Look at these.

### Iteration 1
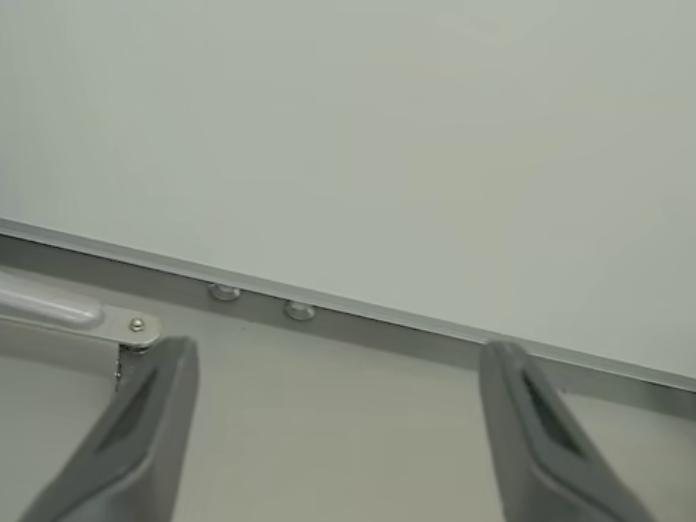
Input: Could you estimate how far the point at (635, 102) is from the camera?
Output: 717 mm.
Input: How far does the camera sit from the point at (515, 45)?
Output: 696 mm.

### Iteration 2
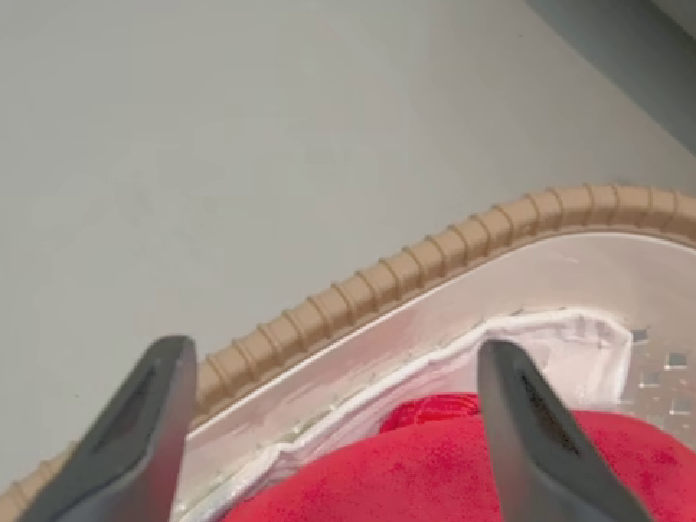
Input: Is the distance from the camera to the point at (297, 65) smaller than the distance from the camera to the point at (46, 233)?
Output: No.
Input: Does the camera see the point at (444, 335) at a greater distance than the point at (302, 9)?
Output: No.

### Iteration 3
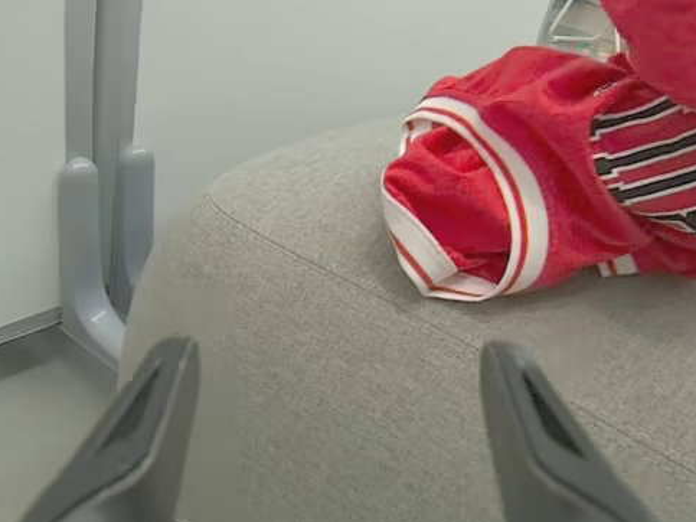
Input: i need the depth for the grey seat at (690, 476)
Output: 305 mm.
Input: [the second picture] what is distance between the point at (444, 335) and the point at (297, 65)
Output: 255 mm.
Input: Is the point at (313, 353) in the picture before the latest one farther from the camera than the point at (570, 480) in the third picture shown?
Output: Yes.
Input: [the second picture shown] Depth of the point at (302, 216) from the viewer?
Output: 387 mm.
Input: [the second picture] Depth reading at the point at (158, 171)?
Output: 391 mm.
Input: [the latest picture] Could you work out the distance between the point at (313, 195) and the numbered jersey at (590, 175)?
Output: 172 mm.
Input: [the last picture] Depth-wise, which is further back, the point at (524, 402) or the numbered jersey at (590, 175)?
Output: The numbered jersey at (590, 175).
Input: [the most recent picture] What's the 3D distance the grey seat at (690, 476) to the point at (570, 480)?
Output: 256 mm.
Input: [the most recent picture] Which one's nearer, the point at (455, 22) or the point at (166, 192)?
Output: The point at (166, 192).
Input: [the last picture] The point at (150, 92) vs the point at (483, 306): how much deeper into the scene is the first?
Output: 374 mm.
